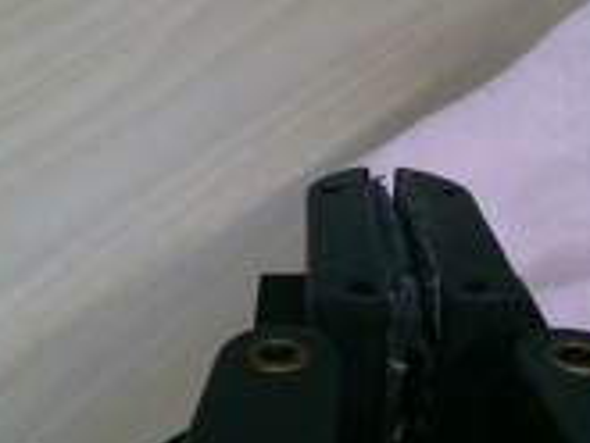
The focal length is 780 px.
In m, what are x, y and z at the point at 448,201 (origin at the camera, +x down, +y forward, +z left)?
(-0.003, 0.098, -0.019)

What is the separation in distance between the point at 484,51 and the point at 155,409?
155 mm

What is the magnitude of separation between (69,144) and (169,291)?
50 mm

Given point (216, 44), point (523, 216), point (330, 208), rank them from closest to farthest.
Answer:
point (330, 208)
point (523, 216)
point (216, 44)

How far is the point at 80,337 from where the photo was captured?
186 millimetres

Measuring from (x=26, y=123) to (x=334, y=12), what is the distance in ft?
0.336

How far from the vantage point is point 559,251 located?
0.136m

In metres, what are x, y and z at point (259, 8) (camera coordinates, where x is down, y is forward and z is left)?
(-0.068, 0.244, 0.011)

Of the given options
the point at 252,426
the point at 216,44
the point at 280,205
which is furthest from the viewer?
the point at 216,44

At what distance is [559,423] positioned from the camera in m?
0.063

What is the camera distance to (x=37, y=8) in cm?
22.7

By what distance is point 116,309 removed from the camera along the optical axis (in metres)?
0.191

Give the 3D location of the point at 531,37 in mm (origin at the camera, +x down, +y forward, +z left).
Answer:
(-63, 261, -81)

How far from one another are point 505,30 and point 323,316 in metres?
0.207

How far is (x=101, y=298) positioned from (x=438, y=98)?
11.9 centimetres

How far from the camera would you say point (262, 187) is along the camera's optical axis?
0.214 meters

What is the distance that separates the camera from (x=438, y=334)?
7.9 cm

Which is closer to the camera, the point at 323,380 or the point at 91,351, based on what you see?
the point at 323,380

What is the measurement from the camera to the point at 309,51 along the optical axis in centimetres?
24.0

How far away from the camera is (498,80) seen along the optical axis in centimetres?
15.7

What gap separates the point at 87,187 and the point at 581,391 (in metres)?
0.161

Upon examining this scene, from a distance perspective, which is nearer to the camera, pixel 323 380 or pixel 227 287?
pixel 323 380

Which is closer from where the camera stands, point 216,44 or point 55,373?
point 55,373
